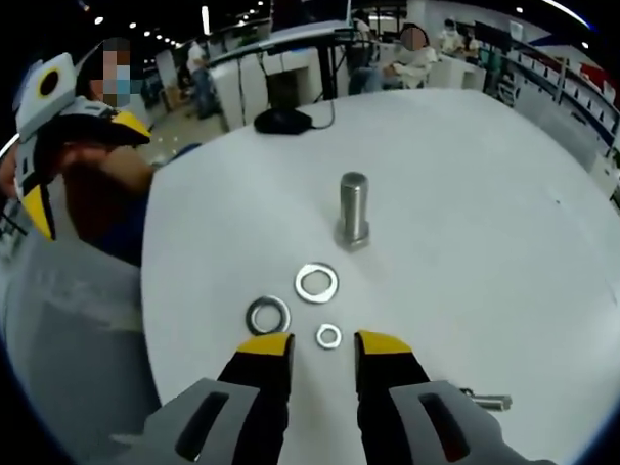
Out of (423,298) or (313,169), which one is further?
(313,169)

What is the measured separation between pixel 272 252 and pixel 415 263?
0.418 feet

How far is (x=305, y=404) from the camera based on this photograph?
114 mm

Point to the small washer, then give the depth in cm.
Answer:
(328, 337), 14.3 cm

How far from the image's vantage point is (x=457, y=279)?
0.153m

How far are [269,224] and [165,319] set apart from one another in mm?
145

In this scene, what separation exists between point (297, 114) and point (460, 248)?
1.044 ft

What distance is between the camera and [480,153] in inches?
10.43

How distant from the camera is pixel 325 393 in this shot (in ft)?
0.385

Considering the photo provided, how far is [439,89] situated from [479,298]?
2.365 feet

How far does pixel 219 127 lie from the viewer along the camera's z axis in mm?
2459

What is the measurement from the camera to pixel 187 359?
0.455 feet

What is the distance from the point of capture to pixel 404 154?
26.9 cm

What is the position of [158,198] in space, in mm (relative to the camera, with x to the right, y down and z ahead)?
(-247, -56, 287)

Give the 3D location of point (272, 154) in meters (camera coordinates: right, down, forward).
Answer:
(-0.055, -0.115, 0.303)

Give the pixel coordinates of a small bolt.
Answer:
(484,403)

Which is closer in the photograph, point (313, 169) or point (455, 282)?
point (455, 282)

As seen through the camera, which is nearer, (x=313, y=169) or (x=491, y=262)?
(x=491, y=262)

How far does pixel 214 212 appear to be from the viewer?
242 mm
